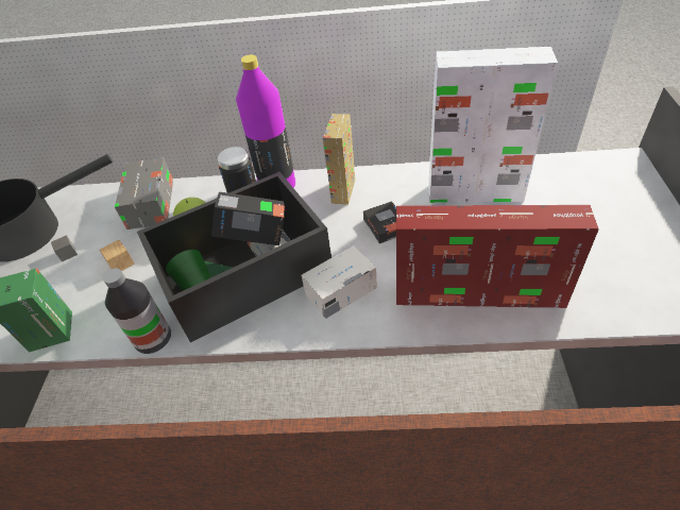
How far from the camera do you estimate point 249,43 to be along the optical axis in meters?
1.344

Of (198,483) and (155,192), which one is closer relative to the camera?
(198,483)

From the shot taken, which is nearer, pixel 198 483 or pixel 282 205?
pixel 198 483

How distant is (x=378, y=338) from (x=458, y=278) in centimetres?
17.2

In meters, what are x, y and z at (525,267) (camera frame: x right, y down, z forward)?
(0.303, 0.020, 0.829)

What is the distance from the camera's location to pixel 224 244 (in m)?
1.071

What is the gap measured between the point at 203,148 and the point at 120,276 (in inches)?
34.65

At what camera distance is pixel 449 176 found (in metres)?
1.054

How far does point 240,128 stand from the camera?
153.9 cm

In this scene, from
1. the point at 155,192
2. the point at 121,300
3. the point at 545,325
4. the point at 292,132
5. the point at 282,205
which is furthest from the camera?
the point at 292,132

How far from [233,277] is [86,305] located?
34.6 centimetres

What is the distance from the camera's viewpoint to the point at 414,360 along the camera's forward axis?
1803 millimetres

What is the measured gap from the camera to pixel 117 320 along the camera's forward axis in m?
0.839

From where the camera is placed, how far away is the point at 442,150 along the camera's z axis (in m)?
1.007

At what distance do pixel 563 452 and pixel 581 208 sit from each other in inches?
14.21

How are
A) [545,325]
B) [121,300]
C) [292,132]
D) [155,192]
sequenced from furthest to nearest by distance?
[292,132], [155,192], [545,325], [121,300]

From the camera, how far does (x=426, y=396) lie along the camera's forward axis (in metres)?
1.708

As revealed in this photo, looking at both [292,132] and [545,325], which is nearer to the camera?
[545,325]

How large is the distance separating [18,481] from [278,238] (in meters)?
0.578

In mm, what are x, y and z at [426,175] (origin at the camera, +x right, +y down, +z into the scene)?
(200, -183, 1175)

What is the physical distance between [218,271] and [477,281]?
0.484 meters

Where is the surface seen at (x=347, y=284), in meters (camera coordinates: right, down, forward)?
(0.014, 0.052, 0.902)

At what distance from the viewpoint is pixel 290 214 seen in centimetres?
106.9
